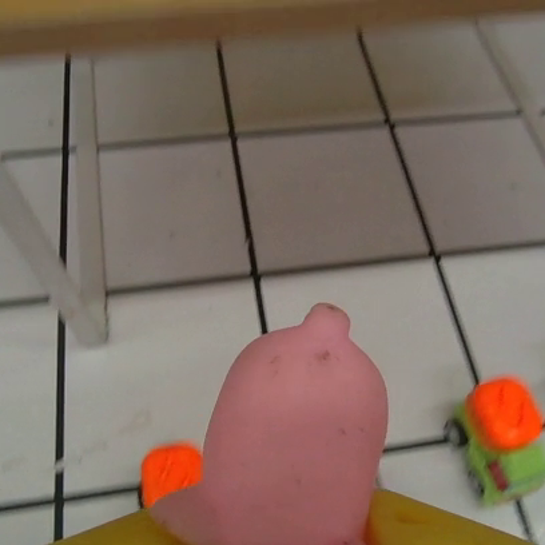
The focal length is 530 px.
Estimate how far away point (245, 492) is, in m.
0.08
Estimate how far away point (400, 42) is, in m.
0.37
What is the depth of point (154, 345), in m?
0.26
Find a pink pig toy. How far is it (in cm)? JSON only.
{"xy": [275, 513], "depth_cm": 7.6}
